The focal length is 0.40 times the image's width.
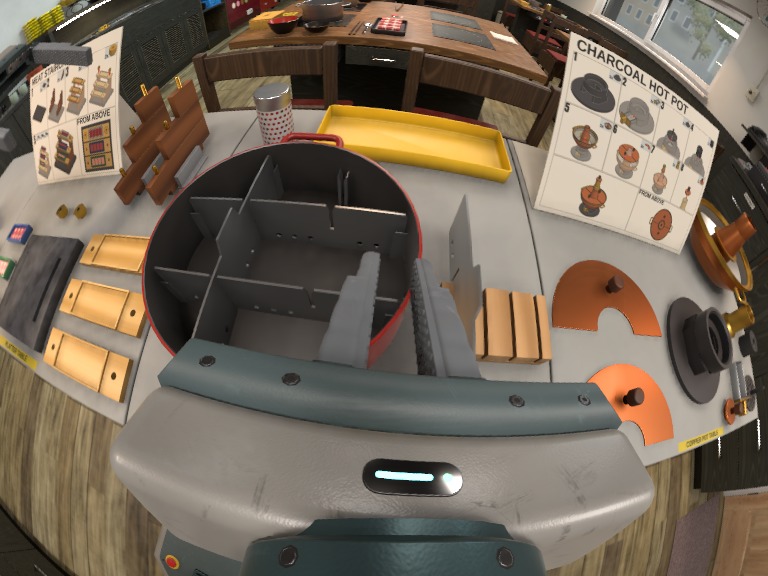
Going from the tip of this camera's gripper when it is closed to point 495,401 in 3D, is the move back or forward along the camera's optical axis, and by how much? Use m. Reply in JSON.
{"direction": "back", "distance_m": 0.136}

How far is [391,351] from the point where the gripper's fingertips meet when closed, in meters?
0.14

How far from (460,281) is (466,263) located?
0.02 meters

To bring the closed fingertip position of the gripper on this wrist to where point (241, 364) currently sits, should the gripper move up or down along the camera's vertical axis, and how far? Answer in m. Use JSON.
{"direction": "down", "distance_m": 0.031}

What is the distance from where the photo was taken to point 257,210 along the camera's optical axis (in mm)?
316

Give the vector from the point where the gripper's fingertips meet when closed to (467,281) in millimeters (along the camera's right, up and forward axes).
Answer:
(73, -5, 79)

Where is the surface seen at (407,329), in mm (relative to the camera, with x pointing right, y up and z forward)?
(26, -46, 335)

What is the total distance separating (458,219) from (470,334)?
152mm

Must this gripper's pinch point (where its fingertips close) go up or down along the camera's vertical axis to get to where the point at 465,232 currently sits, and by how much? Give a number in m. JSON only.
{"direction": "up", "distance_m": 0.048}

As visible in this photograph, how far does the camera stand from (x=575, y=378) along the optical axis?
321 mm

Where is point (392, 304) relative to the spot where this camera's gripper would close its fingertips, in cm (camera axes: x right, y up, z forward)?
(0.0, -2.5, 6.0)

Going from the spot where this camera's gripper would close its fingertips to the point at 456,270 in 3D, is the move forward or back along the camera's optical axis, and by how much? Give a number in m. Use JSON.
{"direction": "forward", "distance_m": 0.125}

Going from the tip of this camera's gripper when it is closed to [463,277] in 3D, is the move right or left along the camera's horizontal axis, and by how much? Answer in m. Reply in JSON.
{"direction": "right", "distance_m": 0.073}

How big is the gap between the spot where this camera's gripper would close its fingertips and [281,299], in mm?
133

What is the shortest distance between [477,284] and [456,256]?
9.0 cm

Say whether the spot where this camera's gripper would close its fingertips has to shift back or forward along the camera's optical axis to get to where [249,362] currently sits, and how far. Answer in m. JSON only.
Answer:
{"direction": "back", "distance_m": 0.135}

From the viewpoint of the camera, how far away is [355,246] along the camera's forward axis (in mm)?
364

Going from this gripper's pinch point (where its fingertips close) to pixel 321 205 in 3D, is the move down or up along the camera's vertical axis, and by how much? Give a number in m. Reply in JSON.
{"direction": "up", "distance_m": 0.074}

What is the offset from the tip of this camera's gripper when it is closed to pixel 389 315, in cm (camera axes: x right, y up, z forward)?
(-0.3, -3.6, 7.2)

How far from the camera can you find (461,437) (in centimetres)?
6.1
